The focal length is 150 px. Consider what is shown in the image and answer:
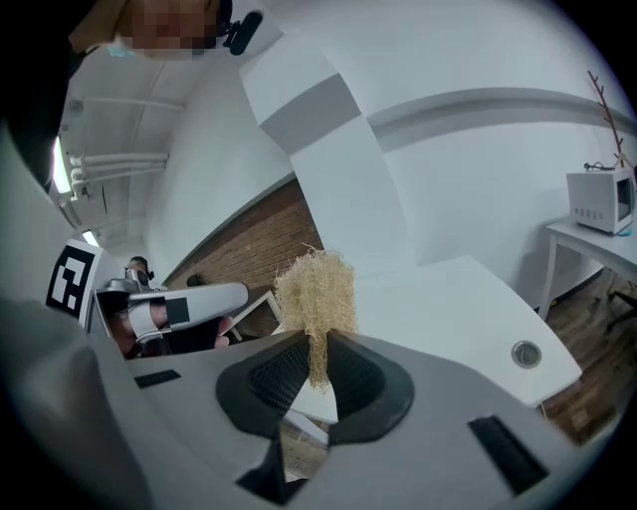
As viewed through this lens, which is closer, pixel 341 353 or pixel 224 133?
pixel 341 353

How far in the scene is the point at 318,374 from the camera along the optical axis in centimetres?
10.0

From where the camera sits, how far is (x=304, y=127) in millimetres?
536

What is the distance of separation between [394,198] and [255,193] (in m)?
0.80

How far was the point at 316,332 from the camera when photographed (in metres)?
0.10

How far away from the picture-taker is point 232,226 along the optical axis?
4.025ft

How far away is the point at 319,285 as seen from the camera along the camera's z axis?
0.358 ft

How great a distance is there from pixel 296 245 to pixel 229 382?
3.290ft

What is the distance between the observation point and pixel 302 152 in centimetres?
63.4

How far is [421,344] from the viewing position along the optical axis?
27.4cm

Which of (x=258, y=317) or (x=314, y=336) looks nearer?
(x=314, y=336)

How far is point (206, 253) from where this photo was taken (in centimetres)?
155.0

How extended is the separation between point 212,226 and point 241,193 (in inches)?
19.39

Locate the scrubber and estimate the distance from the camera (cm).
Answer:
(317, 292), 10.8 cm

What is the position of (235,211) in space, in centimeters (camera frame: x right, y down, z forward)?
(-61.3, -30.9, 98.1)

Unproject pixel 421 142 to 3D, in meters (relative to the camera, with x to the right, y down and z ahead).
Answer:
(0.496, -0.547, 0.555)

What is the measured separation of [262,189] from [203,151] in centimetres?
79.9

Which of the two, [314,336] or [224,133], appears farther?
[224,133]
